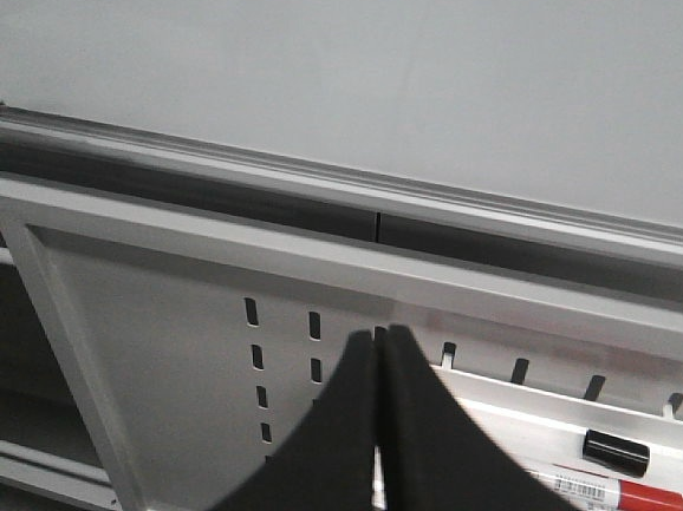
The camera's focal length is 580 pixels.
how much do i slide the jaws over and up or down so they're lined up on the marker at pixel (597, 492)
right 11.2 cm; down 16.9 cm
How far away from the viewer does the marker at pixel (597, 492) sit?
30.1 cm
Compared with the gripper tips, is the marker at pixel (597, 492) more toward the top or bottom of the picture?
bottom
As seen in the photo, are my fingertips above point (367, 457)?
yes
